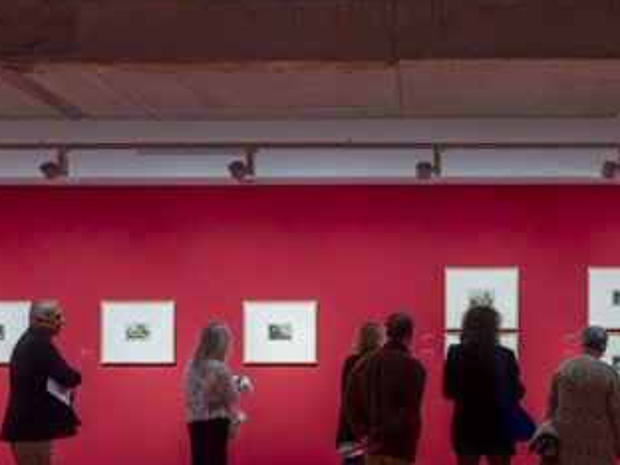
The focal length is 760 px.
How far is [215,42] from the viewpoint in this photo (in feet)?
16.1

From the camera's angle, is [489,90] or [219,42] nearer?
[219,42]

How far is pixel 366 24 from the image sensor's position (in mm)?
4779

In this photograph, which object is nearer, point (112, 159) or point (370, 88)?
point (370, 88)

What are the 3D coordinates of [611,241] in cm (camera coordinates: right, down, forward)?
(287, 7, 691)

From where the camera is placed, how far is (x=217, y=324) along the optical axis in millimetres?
6126

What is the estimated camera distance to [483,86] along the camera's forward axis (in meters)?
5.80

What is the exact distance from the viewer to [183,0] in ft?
16.3

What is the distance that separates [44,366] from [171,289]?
1.95 meters

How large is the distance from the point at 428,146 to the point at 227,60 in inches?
63.8

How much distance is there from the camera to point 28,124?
7.58 m

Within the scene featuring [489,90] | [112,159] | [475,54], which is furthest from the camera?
[112,159]

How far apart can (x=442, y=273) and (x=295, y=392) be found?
71.6 inches

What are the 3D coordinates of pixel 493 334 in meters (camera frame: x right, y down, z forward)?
(1.29, 0.72, 5.19)

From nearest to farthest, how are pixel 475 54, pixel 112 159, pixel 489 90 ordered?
pixel 475 54 → pixel 489 90 → pixel 112 159

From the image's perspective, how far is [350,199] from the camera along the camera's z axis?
7.39 meters

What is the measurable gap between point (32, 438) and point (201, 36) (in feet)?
10.1

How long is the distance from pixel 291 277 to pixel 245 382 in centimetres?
136

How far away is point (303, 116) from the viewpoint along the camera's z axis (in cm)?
708

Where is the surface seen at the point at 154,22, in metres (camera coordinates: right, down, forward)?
(-0.90, -1.25, 4.99)

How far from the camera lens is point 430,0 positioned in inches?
186

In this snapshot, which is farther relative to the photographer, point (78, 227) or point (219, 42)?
point (78, 227)

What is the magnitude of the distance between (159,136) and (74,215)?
4.12ft
